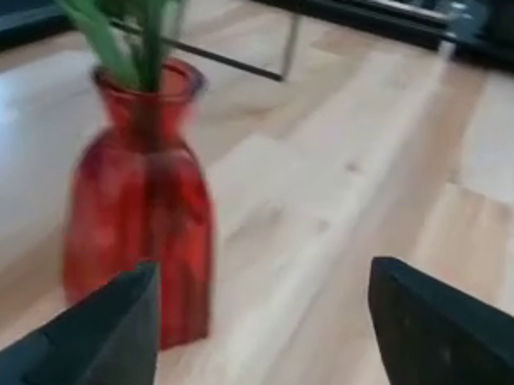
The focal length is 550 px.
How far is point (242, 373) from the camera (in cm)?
22.0
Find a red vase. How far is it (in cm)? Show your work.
Position in the image: (140, 208)
Edge pixels: (70, 200), (211, 206)
Apparent size = sqrt((211 - 70)**2 + (206 - 200)**2) = 141 px
True size ~ 5.1 cm
Depth = focal length * true size / apparent size = 550 * 5.1 / 141 = 19.9 cm
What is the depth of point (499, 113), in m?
0.488
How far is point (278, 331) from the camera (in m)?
0.241
